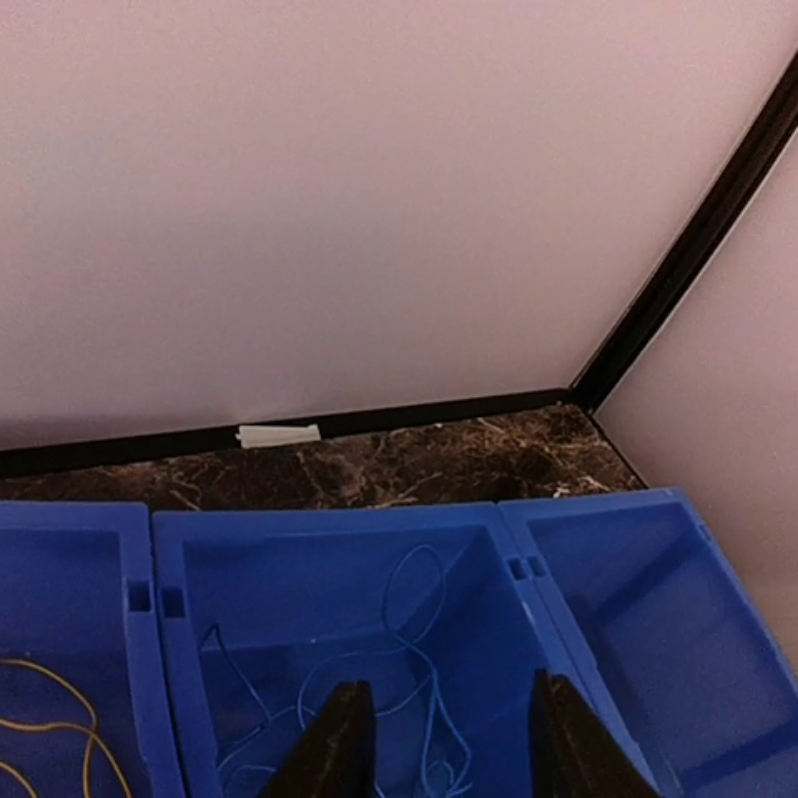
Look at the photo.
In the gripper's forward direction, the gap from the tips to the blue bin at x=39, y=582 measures 0.064 m.
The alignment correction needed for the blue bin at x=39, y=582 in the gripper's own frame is 0.153 m to the left and 0.044 m down.
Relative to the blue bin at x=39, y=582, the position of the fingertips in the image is lower.
